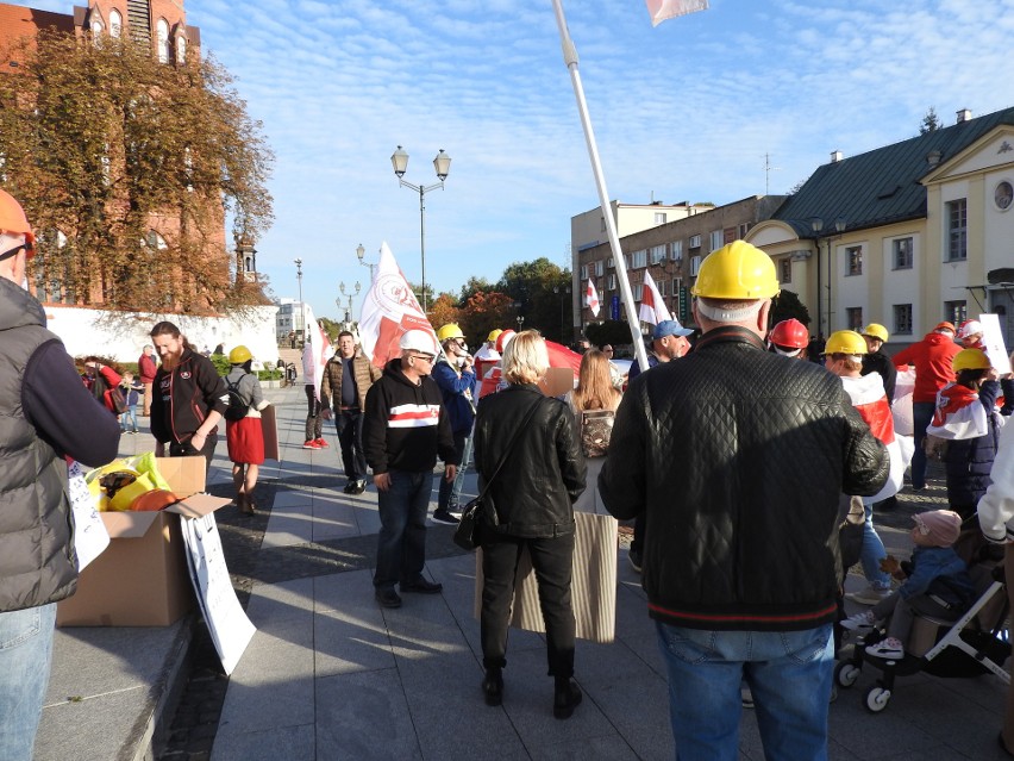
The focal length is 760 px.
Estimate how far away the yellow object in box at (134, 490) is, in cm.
459.2
